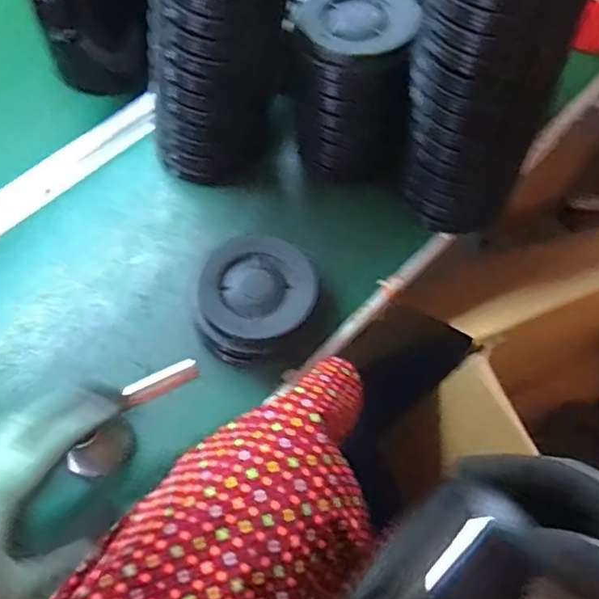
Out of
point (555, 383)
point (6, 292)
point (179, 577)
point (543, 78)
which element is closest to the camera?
point (179, 577)

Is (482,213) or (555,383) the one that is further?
(555,383)

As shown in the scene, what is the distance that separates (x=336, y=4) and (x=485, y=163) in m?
0.205

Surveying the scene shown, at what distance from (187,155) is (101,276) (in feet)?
0.542

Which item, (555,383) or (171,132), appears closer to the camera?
(171,132)

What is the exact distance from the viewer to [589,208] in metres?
1.449

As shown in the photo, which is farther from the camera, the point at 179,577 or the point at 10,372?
the point at 10,372

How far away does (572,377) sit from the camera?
3.207 feet

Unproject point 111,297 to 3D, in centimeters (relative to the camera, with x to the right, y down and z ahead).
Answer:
(-18.9, -0.2, 60.1)

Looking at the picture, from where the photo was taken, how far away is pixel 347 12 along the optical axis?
0.552 m

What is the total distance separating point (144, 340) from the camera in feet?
1.908

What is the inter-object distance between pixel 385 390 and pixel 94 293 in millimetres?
507

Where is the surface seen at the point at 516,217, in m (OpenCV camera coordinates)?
(0.512, -0.192, 1.425)

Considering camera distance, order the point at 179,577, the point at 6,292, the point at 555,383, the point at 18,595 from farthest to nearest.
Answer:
the point at 555,383, the point at 6,292, the point at 179,577, the point at 18,595

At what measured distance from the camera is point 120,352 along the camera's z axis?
577 millimetres

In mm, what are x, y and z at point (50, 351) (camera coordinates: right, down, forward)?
(-239, 50, 575)

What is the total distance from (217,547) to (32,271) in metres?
0.361

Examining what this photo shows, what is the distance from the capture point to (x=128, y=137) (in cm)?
68.0

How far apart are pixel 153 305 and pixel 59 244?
126 mm

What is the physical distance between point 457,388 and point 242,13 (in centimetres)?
41.8

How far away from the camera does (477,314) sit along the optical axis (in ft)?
2.122

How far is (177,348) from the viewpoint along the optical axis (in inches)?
22.52

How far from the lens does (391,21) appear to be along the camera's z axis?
0.546 m
